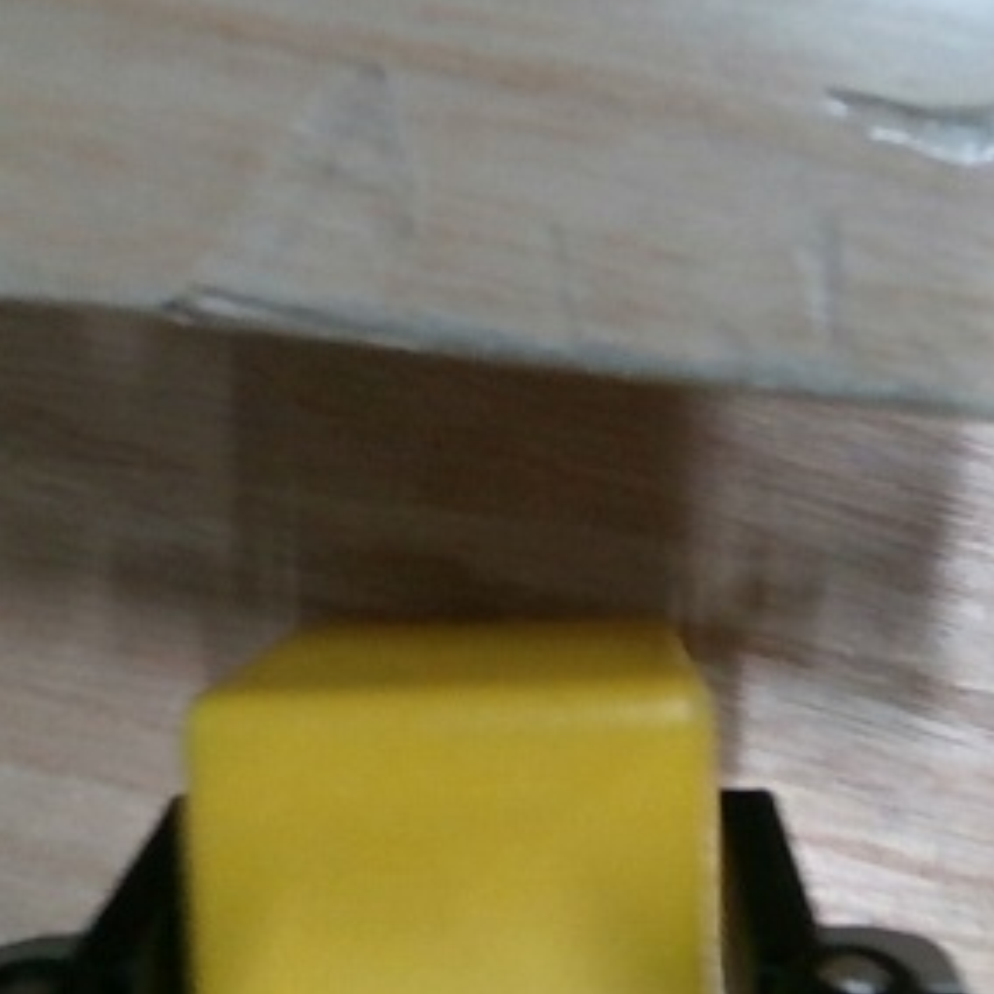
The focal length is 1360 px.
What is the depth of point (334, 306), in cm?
9.3
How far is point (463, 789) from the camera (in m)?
0.120
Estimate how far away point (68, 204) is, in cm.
9.3
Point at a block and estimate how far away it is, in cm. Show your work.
Location: (449, 929)
Opposite edges: (191, 932), (722, 914)
Apparent span = √((722 - 191)² + (932 - 914)²) = 531 px
Physical span ≈ 4.8 cm
Depth = focal length × physical span / apparent span = 1360 × 4.8 / 531 = 12.3 cm
